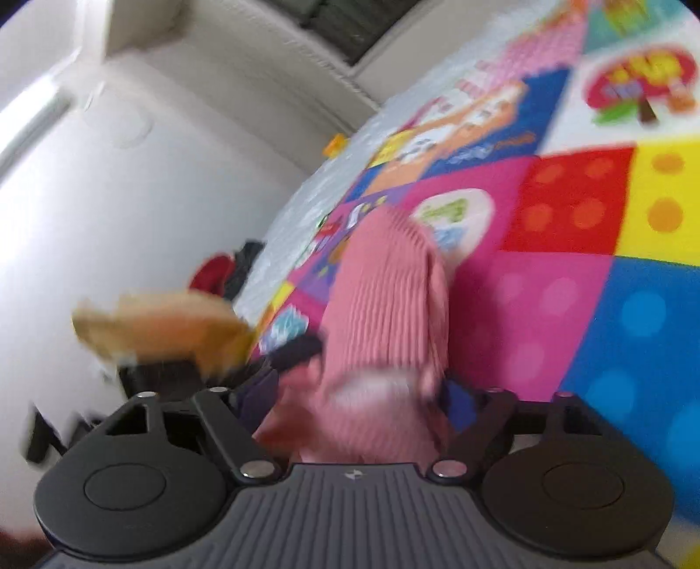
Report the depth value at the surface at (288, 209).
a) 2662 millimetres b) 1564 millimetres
b
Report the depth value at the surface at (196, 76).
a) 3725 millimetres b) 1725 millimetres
b
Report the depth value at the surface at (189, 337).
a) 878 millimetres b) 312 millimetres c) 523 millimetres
c
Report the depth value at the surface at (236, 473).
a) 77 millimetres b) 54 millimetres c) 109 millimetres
b
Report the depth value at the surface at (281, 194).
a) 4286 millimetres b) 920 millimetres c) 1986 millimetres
c
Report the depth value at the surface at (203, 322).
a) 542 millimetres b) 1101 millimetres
a
